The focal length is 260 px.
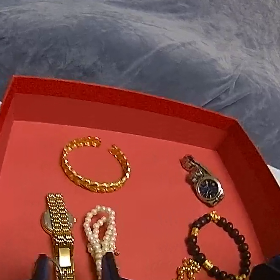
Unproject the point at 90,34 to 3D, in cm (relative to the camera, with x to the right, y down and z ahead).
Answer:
(-11.0, -27.5, 62.2)

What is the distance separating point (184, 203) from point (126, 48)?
0.523 meters

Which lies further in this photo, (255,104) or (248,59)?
(248,59)

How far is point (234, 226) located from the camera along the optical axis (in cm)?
22.3

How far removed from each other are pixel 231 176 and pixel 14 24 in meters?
0.600

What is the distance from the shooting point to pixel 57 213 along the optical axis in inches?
6.31

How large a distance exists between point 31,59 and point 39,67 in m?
0.031

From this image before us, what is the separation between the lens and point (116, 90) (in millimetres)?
236

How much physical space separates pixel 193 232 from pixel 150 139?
0.112 meters

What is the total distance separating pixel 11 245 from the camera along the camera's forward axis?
136mm

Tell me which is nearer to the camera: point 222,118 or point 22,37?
point 222,118

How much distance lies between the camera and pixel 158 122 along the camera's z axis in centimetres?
26.8

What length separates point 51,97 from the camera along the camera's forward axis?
224 mm

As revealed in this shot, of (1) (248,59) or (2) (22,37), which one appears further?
(1) (248,59)

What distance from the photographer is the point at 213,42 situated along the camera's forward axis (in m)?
0.887

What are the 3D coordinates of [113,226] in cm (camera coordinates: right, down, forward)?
(-1.7, 5.6, 16.1)

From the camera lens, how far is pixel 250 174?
25.2 centimetres
